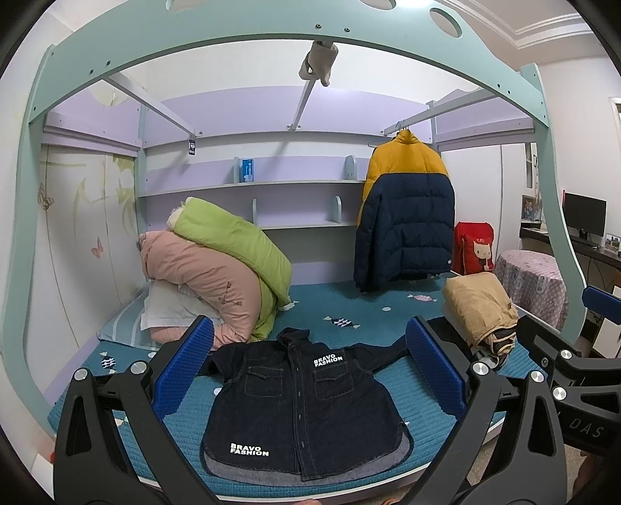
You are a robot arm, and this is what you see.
Checking: how far is the spot at pixel (481, 168) from my camera right now?
A) 715 millimetres
B) 1519 millimetres
C) 3228 millimetres
Answer: B
Roughly how much farther back than the spot at pixel (312, 363) is the spot at pixel (388, 114)?
A) 521 millimetres
B) 1057 millimetres
C) 2143 millimetres
Answer: A
Could you estimate how far the spot at pixel (326, 102) is from the camera?
A) 727 millimetres
B) 1195 millimetres
Answer: B
Of the two, the spot at pixel (267, 233) and the spot at pixel (443, 398), which is closest to the camera?
A) the spot at pixel (443, 398)
B) the spot at pixel (267, 233)
Answer: A
What's the camera depth reading for the spot at pixel (403, 144)?
A) 1067 millimetres
B) 5031 millimetres
C) 10923 millimetres
D) 2317 millimetres
Answer: A
